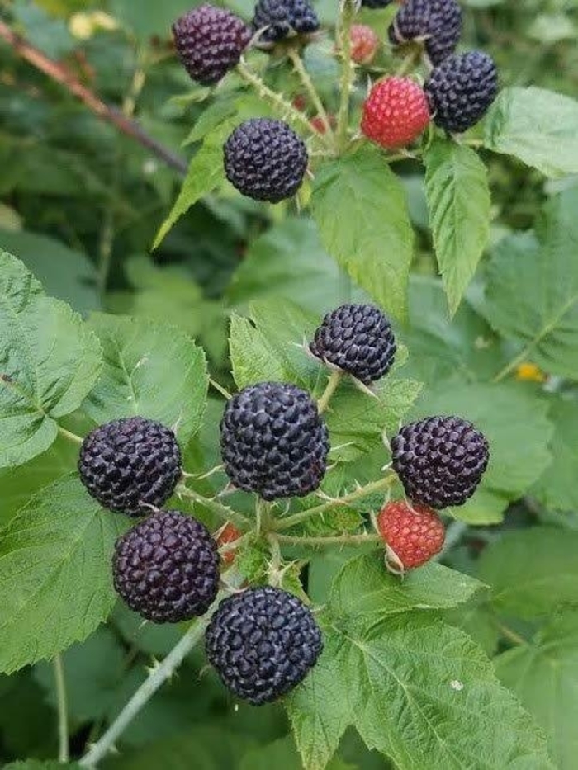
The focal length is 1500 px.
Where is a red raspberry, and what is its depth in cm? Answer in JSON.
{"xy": [395, 112], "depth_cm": 25.4}
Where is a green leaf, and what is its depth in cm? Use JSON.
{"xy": [457, 212], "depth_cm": 25.5}
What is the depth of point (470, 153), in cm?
26.1
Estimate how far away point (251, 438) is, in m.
0.208
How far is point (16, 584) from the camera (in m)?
0.222
